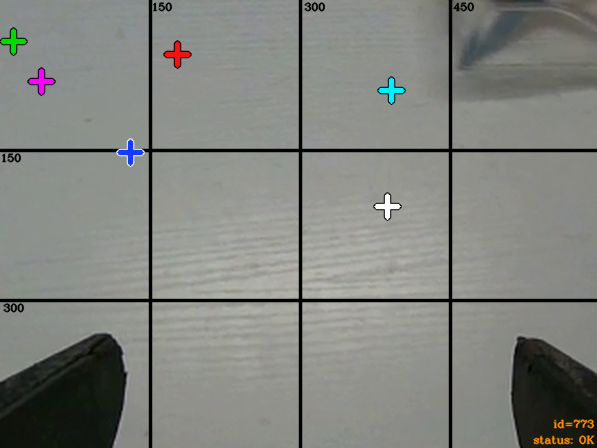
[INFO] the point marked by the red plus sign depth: 38.4 centimetres
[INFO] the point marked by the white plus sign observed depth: 36.2 centimetres
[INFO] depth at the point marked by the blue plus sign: 36.5 centimetres
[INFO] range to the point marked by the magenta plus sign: 37.6 centimetres
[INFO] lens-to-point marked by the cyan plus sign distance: 38.3 centimetres
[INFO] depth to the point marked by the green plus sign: 38.2 centimetres
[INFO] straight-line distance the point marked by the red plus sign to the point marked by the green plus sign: 8.5 centimetres
